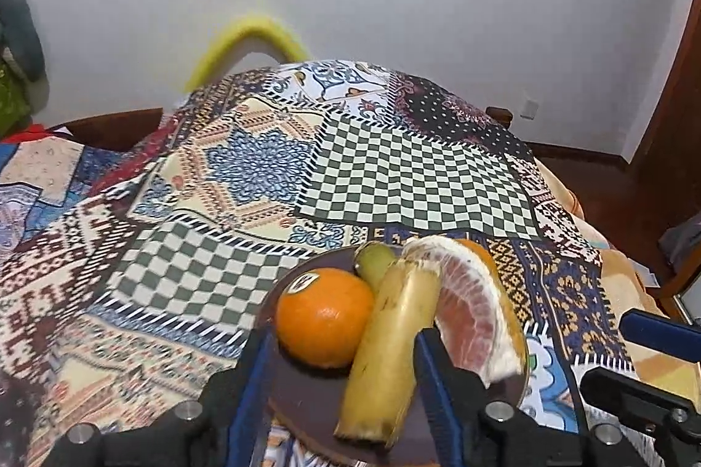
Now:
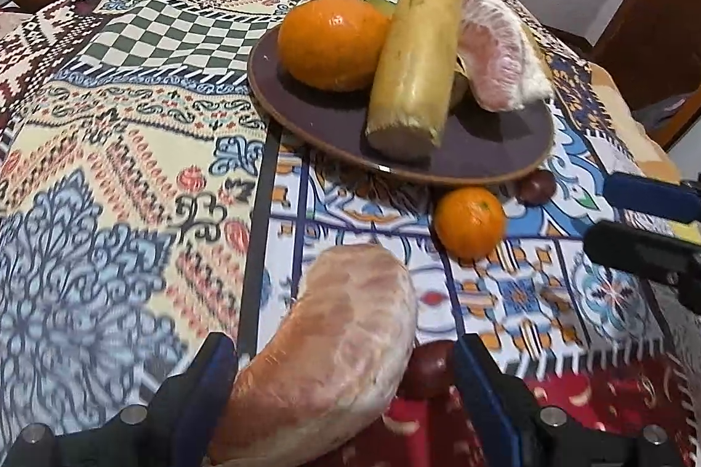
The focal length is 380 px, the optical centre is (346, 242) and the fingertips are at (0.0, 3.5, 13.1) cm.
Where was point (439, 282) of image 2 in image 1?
out of view
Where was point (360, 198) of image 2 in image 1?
out of view
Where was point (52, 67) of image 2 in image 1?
[89, 287]
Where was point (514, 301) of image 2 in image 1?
out of view
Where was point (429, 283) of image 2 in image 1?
out of view
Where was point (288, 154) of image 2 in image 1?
[279, 427]
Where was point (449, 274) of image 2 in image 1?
out of view
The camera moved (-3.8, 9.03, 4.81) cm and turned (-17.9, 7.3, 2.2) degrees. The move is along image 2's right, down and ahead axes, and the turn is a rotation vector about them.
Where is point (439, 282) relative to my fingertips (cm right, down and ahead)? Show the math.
Same point in image 1: out of view, so can't triangulate
Depth by eye ~ 16.1 cm
Right of the camera = (x - centre x) * depth / focal length = (439 - 346) * 16.1 / 380 = 3.9 cm
Down from the camera = (y - centre y) * depth / focal length = (282 - 242) * 16.1 / 380 = 1.7 cm
Offset = (right, down, depth) - fingertips = (3.9, 1.7, 16.1) - (0.0, 3.5, 13.1) = (3.9, -1.8, 3.0) cm
Would the fingertips close on that exact spot? no
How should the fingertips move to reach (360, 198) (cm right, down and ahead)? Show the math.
Same point in image 1: out of view, so can't triangulate
Depth by eye ~ 17.8 cm
Right of the camera = (x - centre x) * depth / focal length = (360 - 346) * 17.8 / 380 = 0.7 cm
Down from the camera = (y - centre y) * depth / focal length = (198 - 242) * 17.8 / 380 = -2.1 cm
Offset = (right, down, depth) - fingertips = (0.7, -2.1, 17.8) - (0.0, 3.5, 13.1) = (0.7, -5.6, 4.7) cm
Would the fingertips close on that exact spot? no
